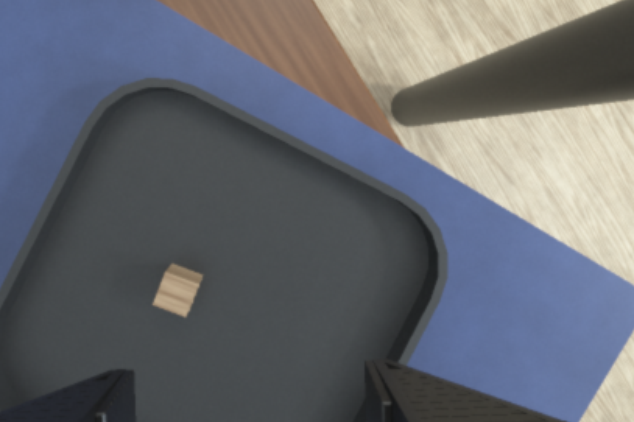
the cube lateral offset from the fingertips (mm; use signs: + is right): -52
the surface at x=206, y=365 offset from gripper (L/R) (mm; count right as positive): -38
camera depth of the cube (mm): 297
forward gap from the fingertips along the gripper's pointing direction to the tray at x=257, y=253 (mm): 179
